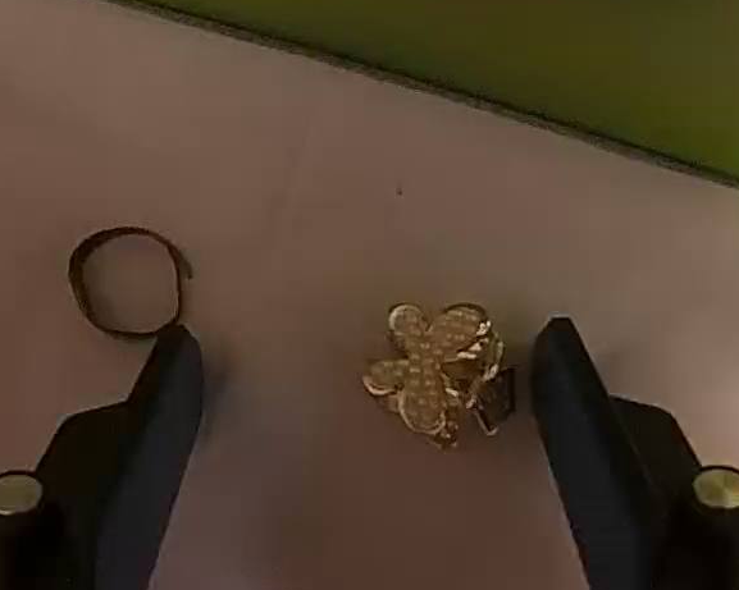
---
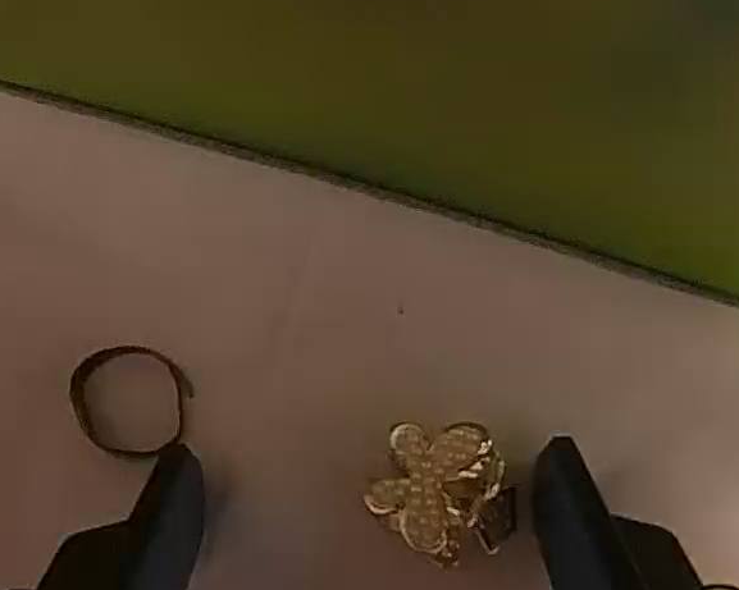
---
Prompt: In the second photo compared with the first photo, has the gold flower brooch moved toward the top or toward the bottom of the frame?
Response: Toward the bottom.

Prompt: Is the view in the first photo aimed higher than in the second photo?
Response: No.

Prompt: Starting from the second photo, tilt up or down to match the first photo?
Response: Down.

